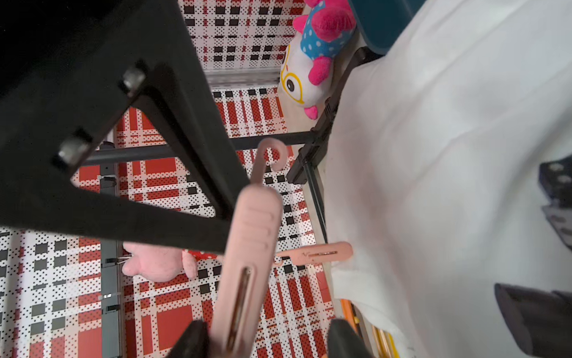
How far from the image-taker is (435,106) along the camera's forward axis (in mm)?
148

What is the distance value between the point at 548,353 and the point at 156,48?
19.9 centimetres

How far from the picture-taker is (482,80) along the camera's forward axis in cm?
12.5

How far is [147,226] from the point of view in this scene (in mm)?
72

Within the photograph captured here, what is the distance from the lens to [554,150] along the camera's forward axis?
0.345 ft

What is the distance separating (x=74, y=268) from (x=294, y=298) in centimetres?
48.2

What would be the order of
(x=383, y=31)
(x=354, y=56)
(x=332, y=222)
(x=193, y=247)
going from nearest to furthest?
(x=193, y=247)
(x=332, y=222)
(x=383, y=31)
(x=354, y=56)

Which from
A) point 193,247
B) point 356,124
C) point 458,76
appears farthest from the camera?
point 356,124

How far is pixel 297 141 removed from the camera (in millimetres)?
525

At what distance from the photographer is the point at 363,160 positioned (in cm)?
21.7

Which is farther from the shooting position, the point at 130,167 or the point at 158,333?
the point at 130,167

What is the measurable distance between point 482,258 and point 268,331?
0.59 meters

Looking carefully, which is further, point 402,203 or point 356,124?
point 356,124

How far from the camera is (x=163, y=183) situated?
26.85 inches

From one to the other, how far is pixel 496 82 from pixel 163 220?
0.13 m

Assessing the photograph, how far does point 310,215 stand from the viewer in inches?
27.95

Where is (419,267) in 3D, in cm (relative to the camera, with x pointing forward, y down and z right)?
(17.7, 5.0, 7.9)

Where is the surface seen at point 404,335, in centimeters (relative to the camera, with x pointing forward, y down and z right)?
(22.8, 11.2, 9.0)

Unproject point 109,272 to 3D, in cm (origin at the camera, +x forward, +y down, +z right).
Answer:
(54.6, 17.3, -35.1)

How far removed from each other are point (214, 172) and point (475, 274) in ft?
0.46

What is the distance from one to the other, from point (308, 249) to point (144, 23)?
238 millimetres

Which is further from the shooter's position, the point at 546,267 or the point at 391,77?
the point at 391,77

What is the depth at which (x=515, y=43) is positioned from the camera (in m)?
0.11
